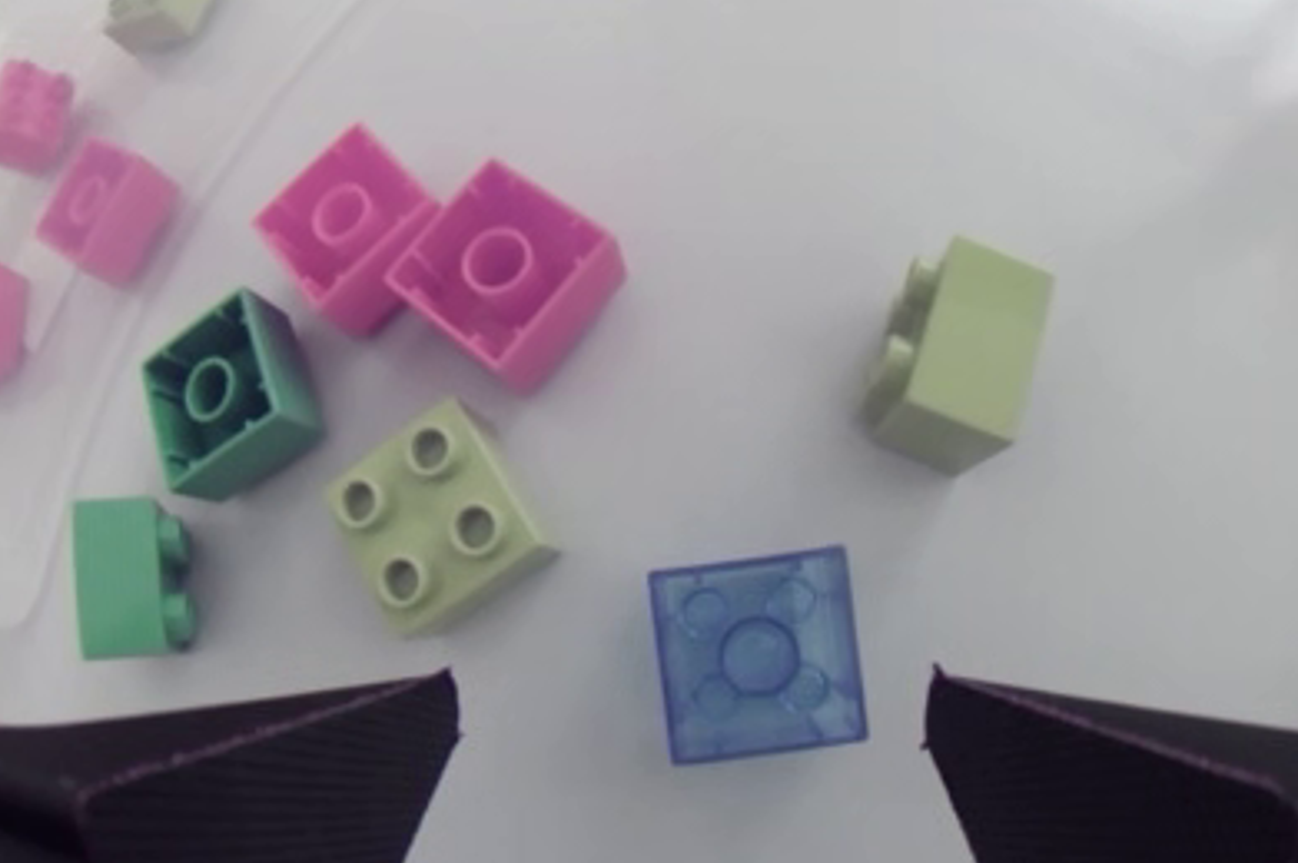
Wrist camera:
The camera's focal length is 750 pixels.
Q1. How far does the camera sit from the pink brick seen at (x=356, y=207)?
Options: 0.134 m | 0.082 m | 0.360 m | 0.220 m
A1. 0.134 m

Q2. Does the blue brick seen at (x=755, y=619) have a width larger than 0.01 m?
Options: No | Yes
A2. Yes

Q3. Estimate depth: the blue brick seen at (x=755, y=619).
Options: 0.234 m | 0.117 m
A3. 0.117 m

